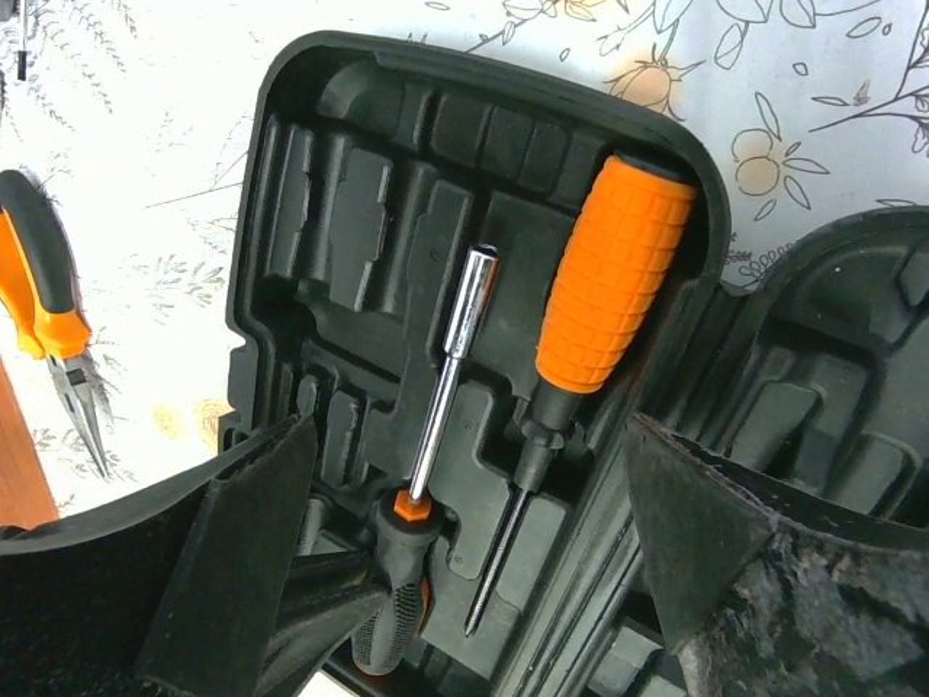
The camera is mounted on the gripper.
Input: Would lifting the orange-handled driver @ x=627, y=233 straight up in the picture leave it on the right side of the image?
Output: yes
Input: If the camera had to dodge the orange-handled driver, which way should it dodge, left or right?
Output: left
